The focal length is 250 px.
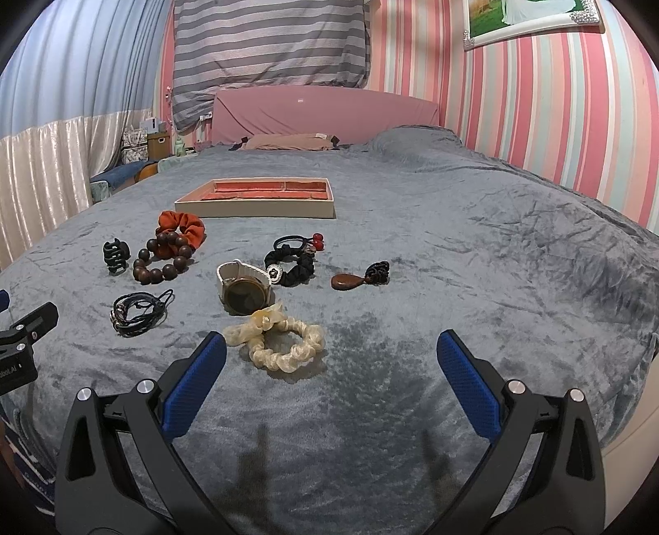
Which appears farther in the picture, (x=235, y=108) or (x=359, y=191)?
(x=235, y=108)

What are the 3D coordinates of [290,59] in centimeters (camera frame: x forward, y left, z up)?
(163.0, 32.9, 171.0)

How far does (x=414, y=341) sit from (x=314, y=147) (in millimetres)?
1767

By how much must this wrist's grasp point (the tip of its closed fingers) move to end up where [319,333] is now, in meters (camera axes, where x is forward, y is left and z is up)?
(0.064, 0.009, -0.020)

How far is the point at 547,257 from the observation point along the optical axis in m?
0.35

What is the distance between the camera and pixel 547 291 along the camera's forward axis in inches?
11.82

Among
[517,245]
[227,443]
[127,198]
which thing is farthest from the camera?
[127,198]

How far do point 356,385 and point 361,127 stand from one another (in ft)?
6.95

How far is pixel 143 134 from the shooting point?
1593mm

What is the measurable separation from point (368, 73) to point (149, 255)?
2268mm

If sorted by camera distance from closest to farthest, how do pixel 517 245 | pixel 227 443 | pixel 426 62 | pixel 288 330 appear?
1. pixel 227 443
2. pixel 288 330
3. pixel 517 245
4. pixel 426 62

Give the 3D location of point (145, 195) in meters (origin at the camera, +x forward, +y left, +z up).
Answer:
(0.634, 0.585, 0.211)

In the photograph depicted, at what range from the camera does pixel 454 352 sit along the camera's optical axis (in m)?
0.09

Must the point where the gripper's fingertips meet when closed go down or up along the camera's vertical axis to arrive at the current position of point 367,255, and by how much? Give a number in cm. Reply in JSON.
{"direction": "up", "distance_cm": 4.5}

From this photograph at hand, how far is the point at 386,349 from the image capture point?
0.713 feet

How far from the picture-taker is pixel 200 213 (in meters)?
0.46

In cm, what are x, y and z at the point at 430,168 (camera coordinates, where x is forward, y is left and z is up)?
(92.0, -40.4, 37.6)

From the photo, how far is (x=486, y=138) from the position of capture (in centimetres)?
132.7

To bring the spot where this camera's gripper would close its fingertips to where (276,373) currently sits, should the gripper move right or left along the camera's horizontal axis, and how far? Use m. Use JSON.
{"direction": "left", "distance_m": 0.042}

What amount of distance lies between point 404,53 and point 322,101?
93.8 cm

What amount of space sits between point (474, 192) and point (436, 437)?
0.64m

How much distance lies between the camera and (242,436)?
13.1 centimetres

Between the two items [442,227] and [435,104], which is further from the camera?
[435,104]

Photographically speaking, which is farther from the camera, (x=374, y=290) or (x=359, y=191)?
(x=359, y=191)

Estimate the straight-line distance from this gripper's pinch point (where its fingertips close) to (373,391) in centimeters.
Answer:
8.6

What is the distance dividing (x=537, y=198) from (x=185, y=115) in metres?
2.56

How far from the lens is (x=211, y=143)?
1.90 meters
